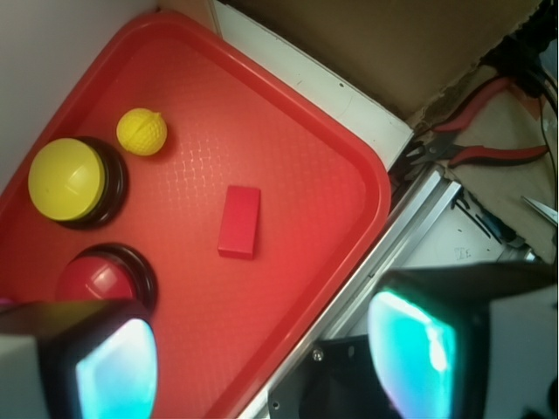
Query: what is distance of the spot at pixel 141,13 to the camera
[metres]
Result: 0.264 metres.
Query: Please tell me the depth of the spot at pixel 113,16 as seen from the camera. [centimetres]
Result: 24.5 centimetres.
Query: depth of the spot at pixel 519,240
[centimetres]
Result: 25.5 centimetres.
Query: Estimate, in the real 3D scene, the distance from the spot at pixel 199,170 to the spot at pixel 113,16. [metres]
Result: 0.161 metres.
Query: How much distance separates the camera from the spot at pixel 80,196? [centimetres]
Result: 23.6 centimetres.
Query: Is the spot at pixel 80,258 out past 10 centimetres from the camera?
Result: Yes.
